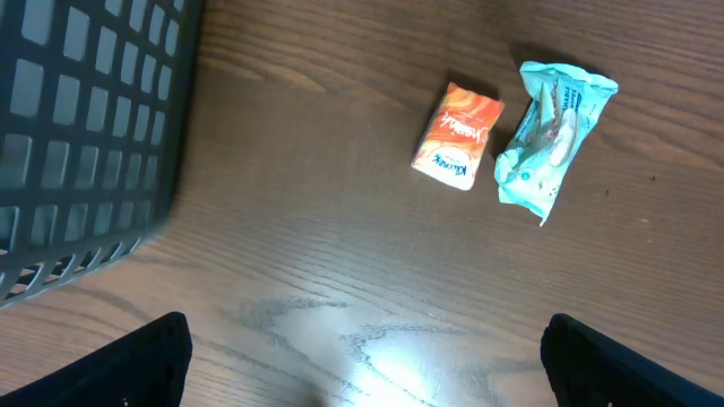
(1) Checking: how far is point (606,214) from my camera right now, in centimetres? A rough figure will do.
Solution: Approximately 31 centimetres.
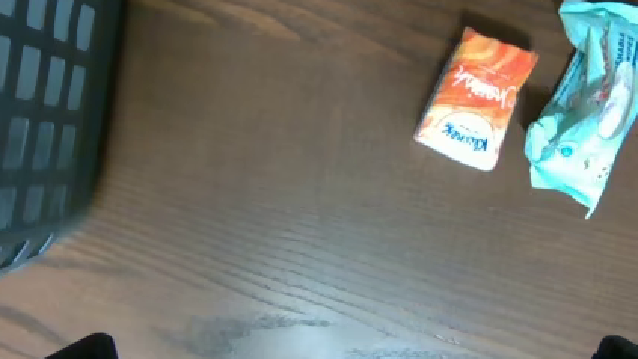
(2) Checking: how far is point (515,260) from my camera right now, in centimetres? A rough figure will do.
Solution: Approximately 31 centimetres.
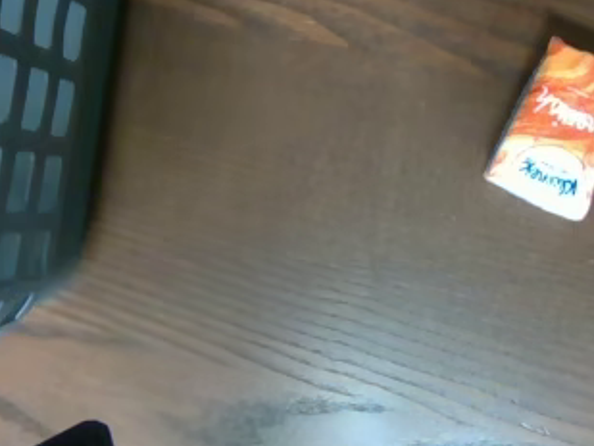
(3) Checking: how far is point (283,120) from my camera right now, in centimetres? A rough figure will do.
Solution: Approximately 34 centimetres.
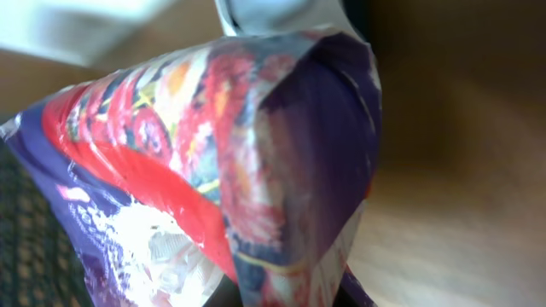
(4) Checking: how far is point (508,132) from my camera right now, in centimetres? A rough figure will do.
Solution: Approximately 14 centimetres.
